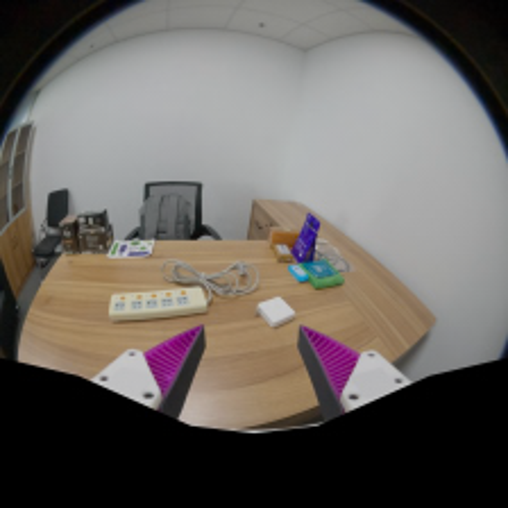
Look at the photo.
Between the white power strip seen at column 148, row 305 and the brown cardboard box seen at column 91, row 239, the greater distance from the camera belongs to the brown cardboard box.
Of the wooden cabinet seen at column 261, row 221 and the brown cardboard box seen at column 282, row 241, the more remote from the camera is the wooden cabinet.
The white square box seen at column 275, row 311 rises 3.3 cm from the work surface.
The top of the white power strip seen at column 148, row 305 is 3.6 cm above the work surface.
